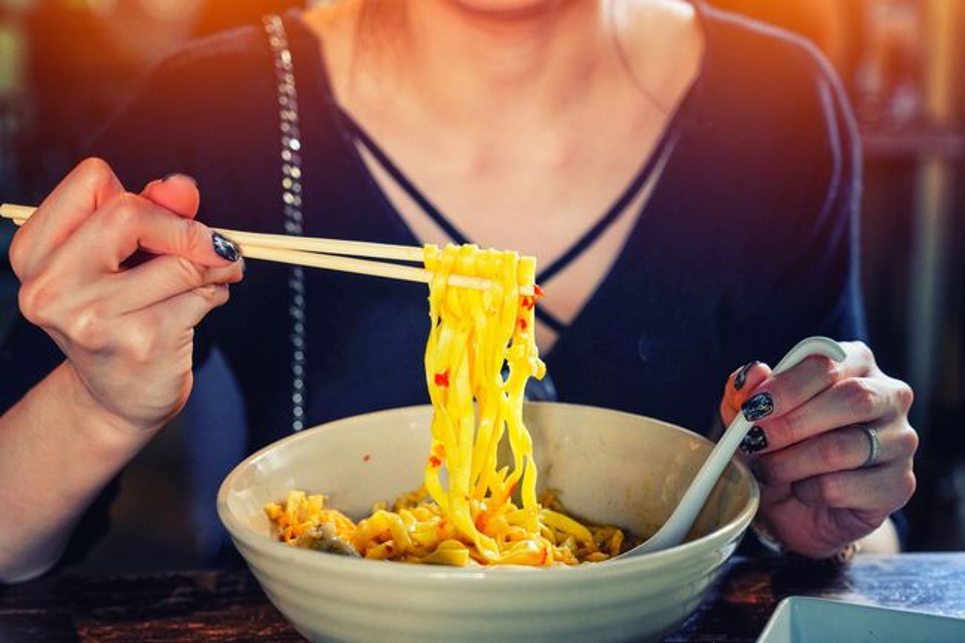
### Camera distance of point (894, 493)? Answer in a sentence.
Along the camera's viewing axis, point (894, 493) is 697 mm out.

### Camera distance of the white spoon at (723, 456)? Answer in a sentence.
Along the camera's viewing axis, the white spoon at (723, 456) is 650 mm out.

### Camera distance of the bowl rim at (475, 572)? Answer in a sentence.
Along the camera's viewing axis, the bowl rim at (475, 572) is 551 mm out.

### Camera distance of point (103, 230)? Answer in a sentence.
Along the camera's viewing axis, point (103, 230) is 636 mm out.

